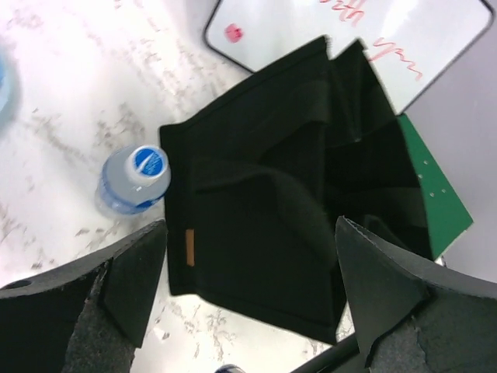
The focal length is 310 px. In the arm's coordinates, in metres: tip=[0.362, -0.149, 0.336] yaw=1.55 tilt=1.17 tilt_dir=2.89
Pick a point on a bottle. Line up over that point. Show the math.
Bottle: at (136, 180)
Spot straight below the gripper: (143, 247)
Offset right in the image ~ -0.039 m
Offset up in the image ~ 0.048 m
Image right, in the arm's axes = (cos(yaw), sin(yaw)) = (cos(1.55), sin(1.55)) = (0.021, 1.000)
Image up, in the arm's axes = (-sin(yaw), cos(yaw)) = (-1.000, 0.021)
Move = offset right * image right + offset up * image up = -0.039 * (0.021, 1.000) + 0.048 * (-1.000, 0.021) = (-0.049, -0.038) m
Target = tip + move = (0.362, -0.149) + (-0.049, -0.038) = (0.313, -0.187) m
Distance to move = sqrt((-0.049)**2 + (-0.038)**2) = 0.062 m
Lined up before the move (within 0.02 m)? 0.062 >= 0.02, so no
